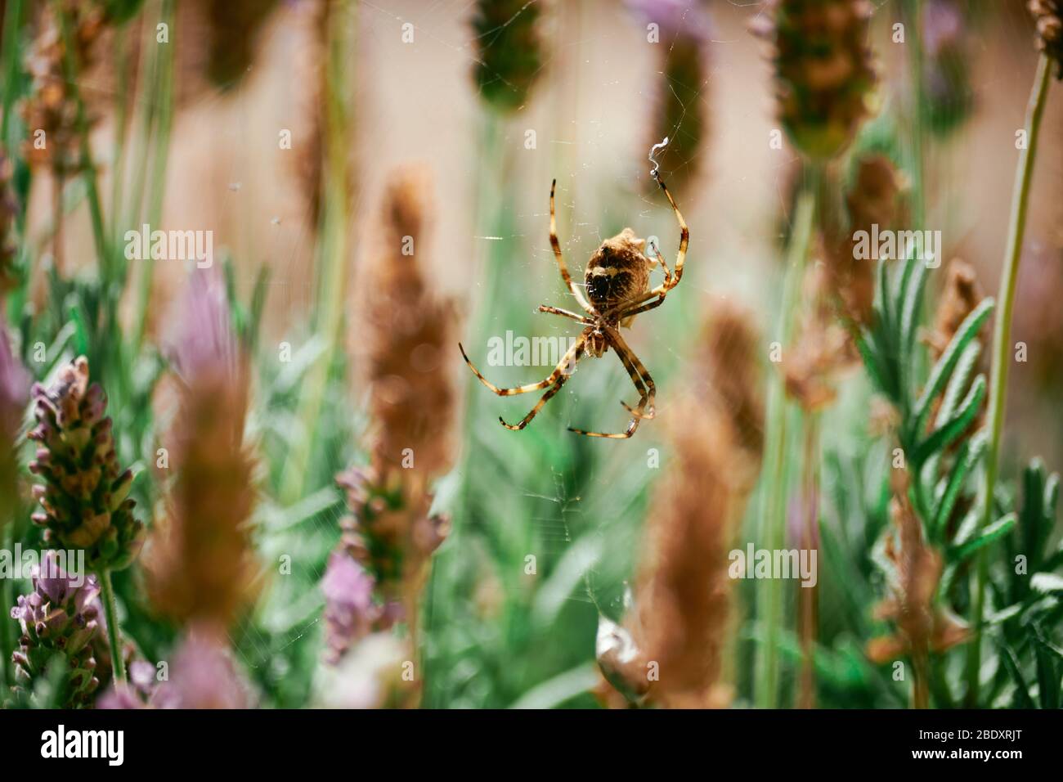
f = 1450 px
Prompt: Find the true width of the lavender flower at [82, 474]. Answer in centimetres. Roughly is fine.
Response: Roughly 1 cm

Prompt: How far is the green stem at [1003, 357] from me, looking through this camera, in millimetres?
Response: Roughly 171 mm

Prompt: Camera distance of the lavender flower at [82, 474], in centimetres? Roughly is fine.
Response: Roughly 16 cm

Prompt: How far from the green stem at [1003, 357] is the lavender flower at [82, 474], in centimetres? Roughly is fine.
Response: Roughly 11 cm

